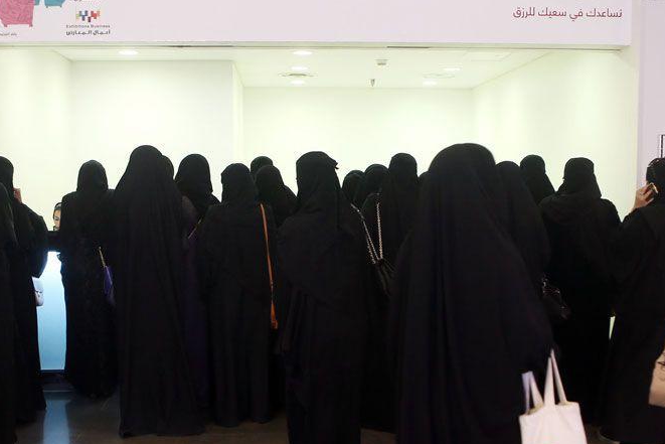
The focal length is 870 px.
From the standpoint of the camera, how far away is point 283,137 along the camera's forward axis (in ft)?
35.3

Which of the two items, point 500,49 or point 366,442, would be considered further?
point 500,49

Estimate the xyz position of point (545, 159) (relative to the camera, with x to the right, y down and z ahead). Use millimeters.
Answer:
(2124, -617, 8692)

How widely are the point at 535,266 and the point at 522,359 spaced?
3.70 ft

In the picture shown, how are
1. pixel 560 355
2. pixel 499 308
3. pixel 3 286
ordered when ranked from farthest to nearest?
1. pixel 560 355
2. pixel 3 286
3. pixel 499 308

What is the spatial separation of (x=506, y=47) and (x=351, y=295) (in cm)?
273

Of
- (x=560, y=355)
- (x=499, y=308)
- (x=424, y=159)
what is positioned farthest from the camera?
(x=424, y=159)

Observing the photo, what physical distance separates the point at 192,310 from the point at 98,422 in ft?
3.06

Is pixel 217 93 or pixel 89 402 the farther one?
pixel 217 93

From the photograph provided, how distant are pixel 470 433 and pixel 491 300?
40 centimetres

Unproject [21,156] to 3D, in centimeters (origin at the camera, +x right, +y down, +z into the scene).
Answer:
(-265, -55, 739)

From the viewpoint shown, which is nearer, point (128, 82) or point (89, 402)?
point (89, 402)

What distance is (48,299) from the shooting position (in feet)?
20.6

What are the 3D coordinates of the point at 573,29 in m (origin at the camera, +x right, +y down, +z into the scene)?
(1.67, -1.32, 6.08)

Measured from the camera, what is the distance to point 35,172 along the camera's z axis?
7.91m

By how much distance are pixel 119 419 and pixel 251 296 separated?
1.18m

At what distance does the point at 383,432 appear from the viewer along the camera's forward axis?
5.37 m

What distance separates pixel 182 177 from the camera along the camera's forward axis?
6047 mm

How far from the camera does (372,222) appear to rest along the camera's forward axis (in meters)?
5.31

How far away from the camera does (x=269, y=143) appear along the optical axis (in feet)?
35.3

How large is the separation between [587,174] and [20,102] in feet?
15.1

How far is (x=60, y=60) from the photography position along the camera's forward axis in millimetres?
8767

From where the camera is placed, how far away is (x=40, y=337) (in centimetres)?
631
